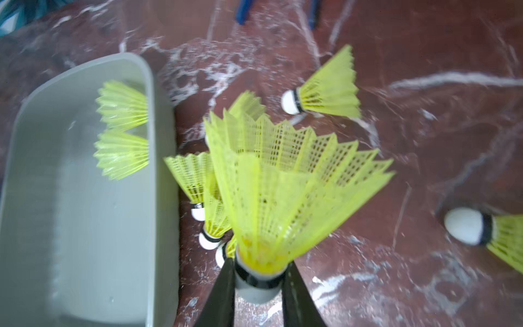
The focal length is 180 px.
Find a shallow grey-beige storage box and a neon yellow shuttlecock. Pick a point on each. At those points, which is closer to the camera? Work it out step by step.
Shallow grey-beige storage box: at (90, 250), depth ≈ 27.5 cm
Neon yellow shuttlecock: at (122, 153), depth ≈ 23.0 cm
Depths: 23.0 < 27.5
Answer: neon yellow shuttlecock
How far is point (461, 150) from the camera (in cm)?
17.5
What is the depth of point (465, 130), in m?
0.177
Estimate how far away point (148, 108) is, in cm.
20.7
